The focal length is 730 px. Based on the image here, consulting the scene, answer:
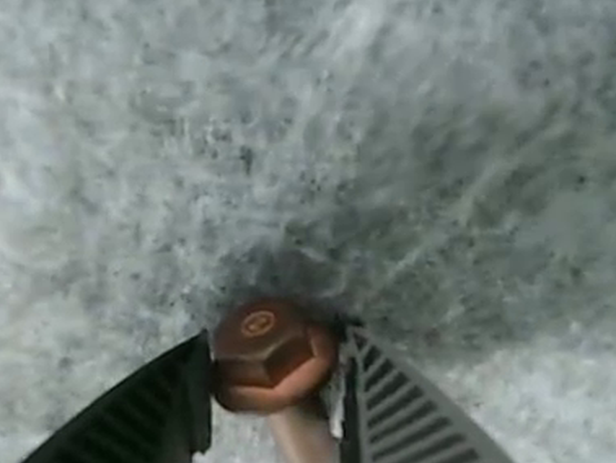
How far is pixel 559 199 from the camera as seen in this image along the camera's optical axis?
3.97 inches

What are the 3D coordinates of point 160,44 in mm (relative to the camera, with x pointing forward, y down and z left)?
(94, -24, 19)

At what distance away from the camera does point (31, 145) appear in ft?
0.328

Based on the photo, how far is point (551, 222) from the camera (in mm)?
102

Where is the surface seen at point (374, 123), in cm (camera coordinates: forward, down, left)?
(9.7, -1.4, -0.9)

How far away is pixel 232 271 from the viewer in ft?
0.350

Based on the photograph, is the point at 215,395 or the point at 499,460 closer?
the point at 499,460

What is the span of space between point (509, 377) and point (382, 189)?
36 millimetres

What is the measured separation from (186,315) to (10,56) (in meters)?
0.044

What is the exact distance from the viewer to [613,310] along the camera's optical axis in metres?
0.107

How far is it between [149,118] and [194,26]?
14 millimetres

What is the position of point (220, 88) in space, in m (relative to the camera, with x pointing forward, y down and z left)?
(0.096, -0.019, 0.011)

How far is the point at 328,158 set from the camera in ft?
0.326

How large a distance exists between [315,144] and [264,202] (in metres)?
0.011

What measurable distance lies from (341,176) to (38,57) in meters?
0.043

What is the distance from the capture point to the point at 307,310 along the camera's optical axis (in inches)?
4.29

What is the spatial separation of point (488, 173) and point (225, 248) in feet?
0.123

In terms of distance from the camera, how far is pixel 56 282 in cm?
10.8

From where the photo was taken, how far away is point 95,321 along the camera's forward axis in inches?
4.36
